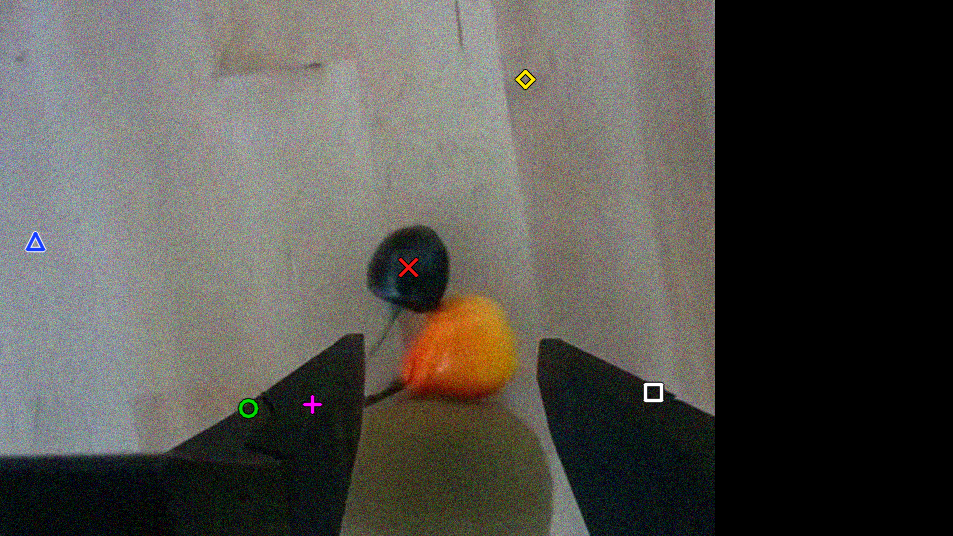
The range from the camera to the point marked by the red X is 134 mm.
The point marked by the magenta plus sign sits 73 mm from the camera.
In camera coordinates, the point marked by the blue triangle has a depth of 153 mm.
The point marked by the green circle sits 73 mm from the camera.
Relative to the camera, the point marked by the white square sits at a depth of 73 mm.
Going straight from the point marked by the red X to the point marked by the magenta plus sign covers 68 mm.
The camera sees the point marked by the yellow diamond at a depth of 149 mm.
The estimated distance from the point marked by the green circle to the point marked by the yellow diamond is 131 mm.
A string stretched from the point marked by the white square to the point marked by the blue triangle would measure 166 mm.
